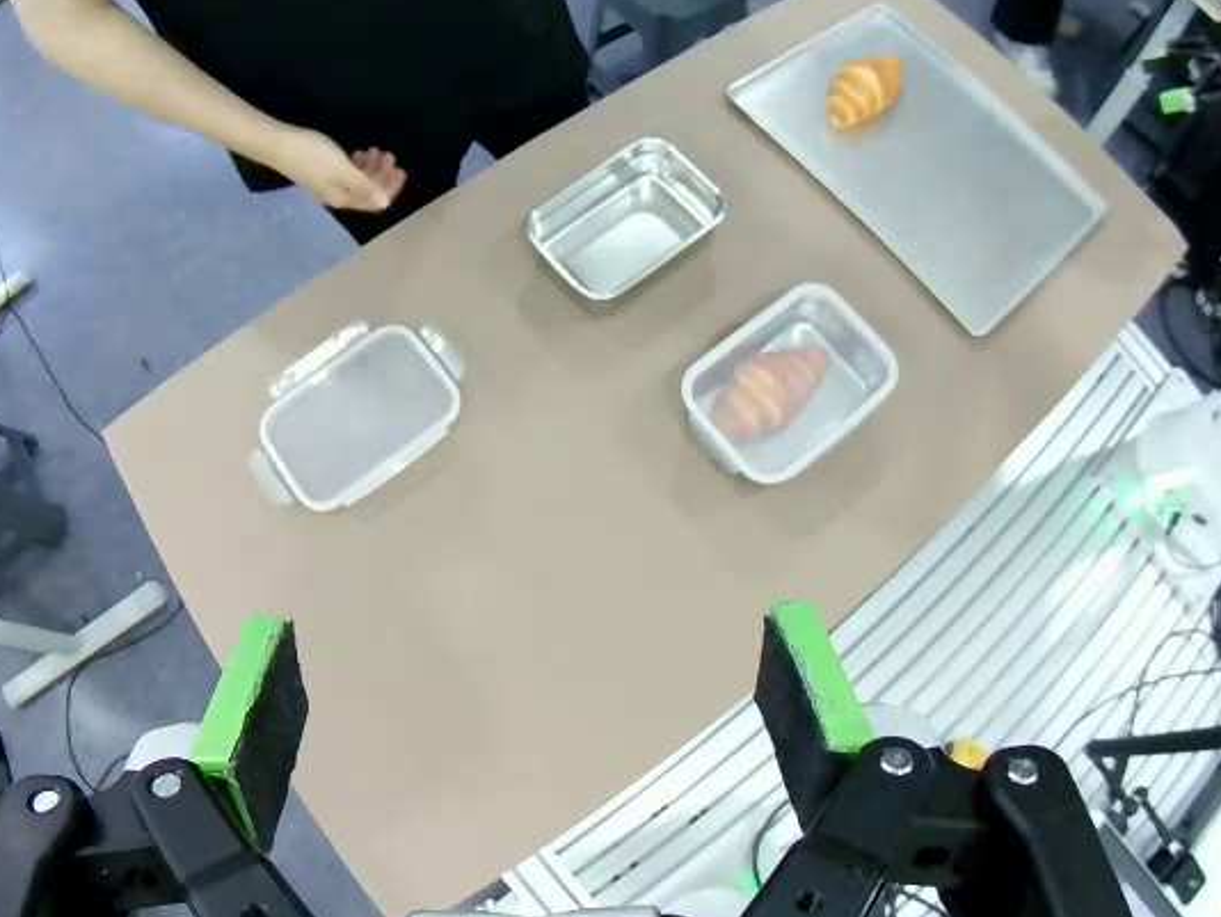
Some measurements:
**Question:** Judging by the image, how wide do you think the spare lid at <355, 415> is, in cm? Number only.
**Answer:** 19.8

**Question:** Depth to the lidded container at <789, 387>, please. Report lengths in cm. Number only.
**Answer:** 78.0

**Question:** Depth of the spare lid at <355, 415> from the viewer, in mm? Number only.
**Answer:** 800

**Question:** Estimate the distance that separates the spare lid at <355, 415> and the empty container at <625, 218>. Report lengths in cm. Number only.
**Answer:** 35.1

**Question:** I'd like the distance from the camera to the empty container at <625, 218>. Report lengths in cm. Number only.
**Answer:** 87.1

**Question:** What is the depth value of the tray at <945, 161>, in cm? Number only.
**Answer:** 87.5

